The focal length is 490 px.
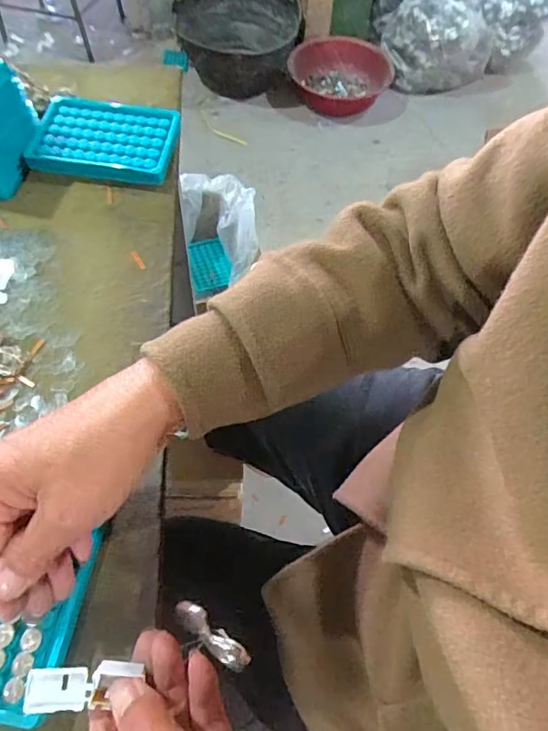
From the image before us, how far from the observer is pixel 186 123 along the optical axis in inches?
60.74

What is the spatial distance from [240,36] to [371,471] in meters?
1.86

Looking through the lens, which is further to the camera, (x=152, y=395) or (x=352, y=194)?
(x=352, y=194)

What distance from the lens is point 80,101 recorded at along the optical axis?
19.56 inches

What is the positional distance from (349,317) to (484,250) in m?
0.08

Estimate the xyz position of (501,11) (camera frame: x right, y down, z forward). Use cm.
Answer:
(79.6, -124.0, 172.3)

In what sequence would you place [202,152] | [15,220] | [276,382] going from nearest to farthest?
1. [276,382]
2. [15,220]
3. [202,152]

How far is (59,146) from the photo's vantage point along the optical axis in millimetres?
471

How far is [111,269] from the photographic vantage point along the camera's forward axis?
0.42 metres

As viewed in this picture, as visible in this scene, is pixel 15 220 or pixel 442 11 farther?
pixel 442 11

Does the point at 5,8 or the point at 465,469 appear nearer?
the point at 465,469

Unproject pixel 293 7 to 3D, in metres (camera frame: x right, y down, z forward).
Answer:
(0.066, -1.194, 1.640)

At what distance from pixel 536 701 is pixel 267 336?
0.603ft

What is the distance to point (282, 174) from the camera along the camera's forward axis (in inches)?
60.82

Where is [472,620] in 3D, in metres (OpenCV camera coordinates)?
(0.079, 0.101, 0.196)

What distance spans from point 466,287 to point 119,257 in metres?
0.29

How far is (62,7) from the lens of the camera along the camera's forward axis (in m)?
1.70

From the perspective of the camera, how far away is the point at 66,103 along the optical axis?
49.2 centimetres

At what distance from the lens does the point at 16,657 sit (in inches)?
10.35

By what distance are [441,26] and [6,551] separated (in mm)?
2042

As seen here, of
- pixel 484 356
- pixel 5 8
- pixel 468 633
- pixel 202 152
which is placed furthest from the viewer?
pixel 5 8

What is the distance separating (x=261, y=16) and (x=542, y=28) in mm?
1045

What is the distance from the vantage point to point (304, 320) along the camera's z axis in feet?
0.87
